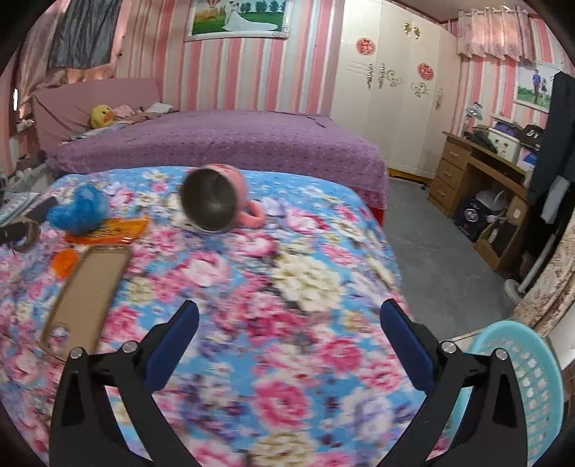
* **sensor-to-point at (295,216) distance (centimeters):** 28.5
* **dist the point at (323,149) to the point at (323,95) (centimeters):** 206.7
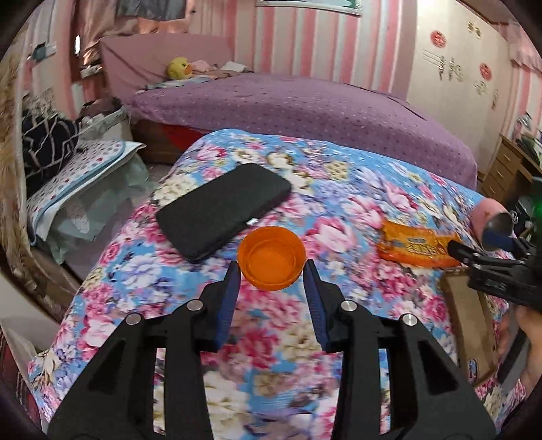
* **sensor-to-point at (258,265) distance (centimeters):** 11.4
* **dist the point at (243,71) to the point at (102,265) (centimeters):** 281.1
